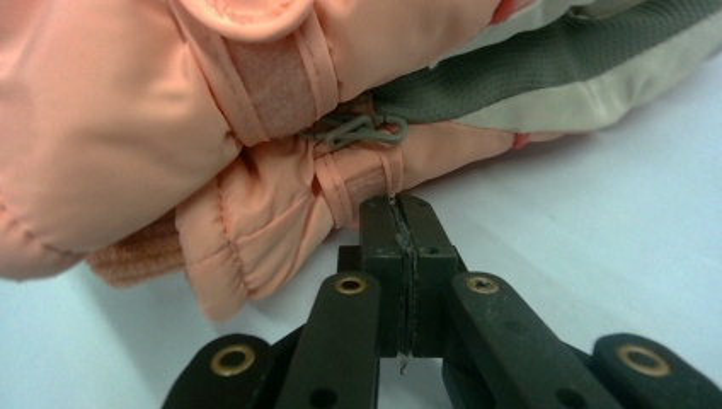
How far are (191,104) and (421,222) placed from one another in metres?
0.062

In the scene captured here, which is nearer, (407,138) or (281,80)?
(281,80)

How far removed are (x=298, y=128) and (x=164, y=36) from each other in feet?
0.127

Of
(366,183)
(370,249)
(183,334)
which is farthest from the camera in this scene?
(183,334)

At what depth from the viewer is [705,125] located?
133mm

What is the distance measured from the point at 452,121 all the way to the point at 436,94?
11 millimetres

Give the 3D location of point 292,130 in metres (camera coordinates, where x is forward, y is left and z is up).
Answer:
(0.106, 0.020, 0.021)

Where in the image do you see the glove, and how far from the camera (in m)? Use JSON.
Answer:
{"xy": [128, 128], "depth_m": 0.083}

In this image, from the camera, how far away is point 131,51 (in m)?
0.080

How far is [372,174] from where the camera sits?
0.105 m

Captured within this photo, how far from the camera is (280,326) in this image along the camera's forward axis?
123 mm

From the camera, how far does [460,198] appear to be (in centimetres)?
13.6

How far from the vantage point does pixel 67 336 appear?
0.134 metres

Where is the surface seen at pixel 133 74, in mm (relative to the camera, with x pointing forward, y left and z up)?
(81, 50, 29)

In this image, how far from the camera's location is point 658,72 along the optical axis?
129mm

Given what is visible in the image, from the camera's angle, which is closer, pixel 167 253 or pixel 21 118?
pixel 21 118

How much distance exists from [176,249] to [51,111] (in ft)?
0.165

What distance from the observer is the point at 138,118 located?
83mm
